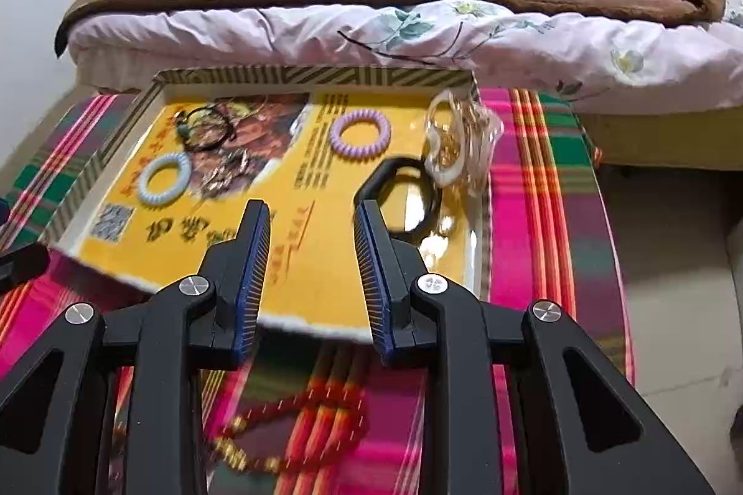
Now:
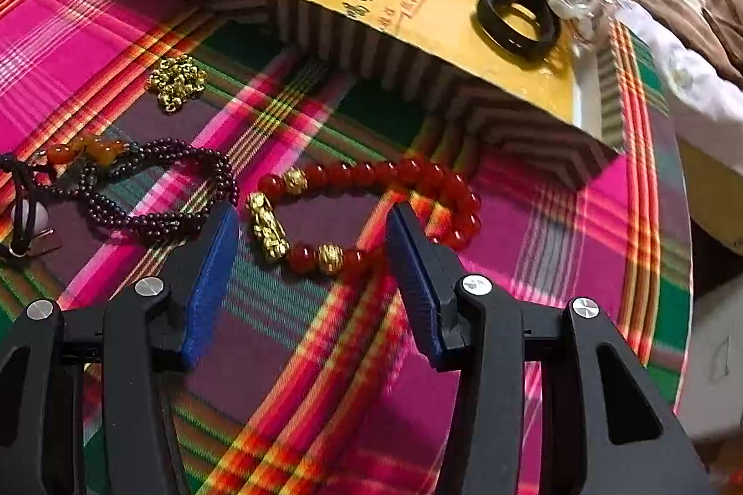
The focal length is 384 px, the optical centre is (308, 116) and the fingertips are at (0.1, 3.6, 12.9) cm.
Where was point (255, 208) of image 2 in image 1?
[219, 447]
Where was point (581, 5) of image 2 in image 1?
[449, 171]
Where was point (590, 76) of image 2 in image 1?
[478, 228]
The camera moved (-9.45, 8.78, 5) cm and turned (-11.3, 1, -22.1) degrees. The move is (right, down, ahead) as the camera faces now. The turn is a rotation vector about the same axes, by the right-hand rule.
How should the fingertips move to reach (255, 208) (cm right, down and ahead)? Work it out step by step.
Same point in image 1: (219, 447)
Lens distortion: too large to triangulate
Estimated depth ≈ 12.9 cm
Right of the camera ≈ -1.9 cm
Down from the camera ≈ 3.2 cm
From the fingertips = (right, down, depth) − fingertips = (-1.9, 3.2, 12.9) − (0.1, 3.6, 12.9) = (-2.0, -0.4, 0.0) cm
Between the fingers? yes
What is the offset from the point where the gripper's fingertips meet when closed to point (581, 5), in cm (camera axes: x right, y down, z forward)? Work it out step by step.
Same point in image 1: (449, 171)
Lens distortion: too large to triangulate
Estimated depth ≈ 18.6 cm
Right of the camera ≈ 16.9 cm
Down from the camera ≈ -6.8 cm
From the fingertips = (right, down, depth) − fingertips = (16.9, -6.8, 18.6) − (0.1, 3.6, 12.9) = (16.8, -10.4, 5.7) cm
Between the fingers? no
